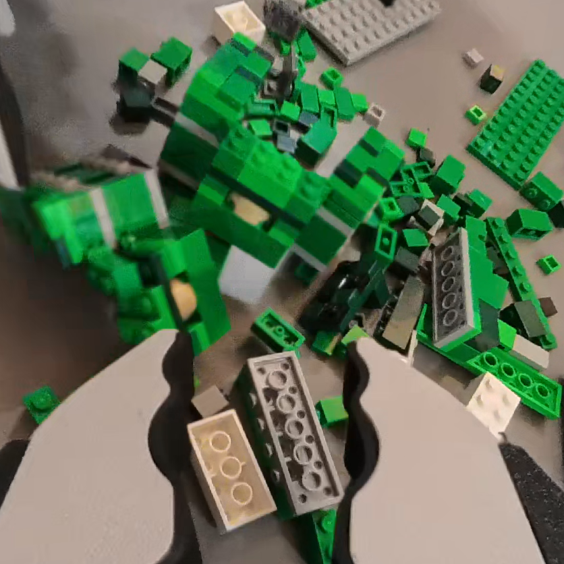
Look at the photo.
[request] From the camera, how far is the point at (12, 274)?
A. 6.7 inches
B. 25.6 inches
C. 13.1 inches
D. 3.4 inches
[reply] A
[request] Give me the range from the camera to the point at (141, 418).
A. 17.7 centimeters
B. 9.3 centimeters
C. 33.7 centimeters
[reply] B
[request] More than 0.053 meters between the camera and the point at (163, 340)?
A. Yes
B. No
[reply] A
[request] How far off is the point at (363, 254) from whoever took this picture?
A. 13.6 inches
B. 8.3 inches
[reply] B
